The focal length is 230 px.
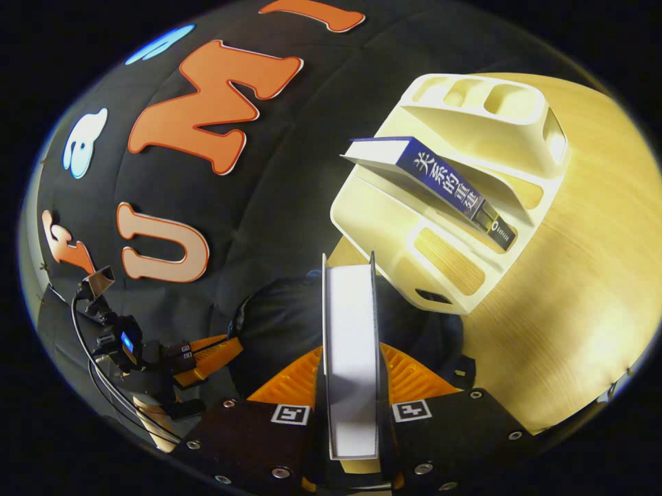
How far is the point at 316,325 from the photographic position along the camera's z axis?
273mm

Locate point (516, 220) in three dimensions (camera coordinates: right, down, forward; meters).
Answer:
(0.283, -0.052, 0.248)

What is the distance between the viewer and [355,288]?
132 mm

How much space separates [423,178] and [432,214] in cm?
25.1

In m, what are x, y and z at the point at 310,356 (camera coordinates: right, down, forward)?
(-0.013, 0.075, 0.120)

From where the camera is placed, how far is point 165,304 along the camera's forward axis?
0.54 m

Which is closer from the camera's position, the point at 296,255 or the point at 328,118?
the point at 328,118

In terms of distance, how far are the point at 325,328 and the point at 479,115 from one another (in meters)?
0.32

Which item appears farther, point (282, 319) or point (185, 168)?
point (185, 168)

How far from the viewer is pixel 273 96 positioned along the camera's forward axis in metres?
0.36

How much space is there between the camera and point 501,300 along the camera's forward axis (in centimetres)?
24.1

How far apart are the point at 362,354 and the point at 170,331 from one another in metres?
0.77

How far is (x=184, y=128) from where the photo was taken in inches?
12.91

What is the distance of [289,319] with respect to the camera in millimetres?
272

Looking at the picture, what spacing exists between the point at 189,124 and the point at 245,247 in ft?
1.33

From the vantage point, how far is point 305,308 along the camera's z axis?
0.28m

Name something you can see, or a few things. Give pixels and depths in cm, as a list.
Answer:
- dark bag [285,324]: 26.9 cm
- white bookshelf [396,234]: 42.1 cm
- blue book [444,186]: 17.1 cm

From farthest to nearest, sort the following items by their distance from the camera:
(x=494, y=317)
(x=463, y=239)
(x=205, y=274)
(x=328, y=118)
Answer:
1. (x=205, y=274)
2. (x=328, y=118)
3. (x=463, y=239)
4. (x=494, y=317)
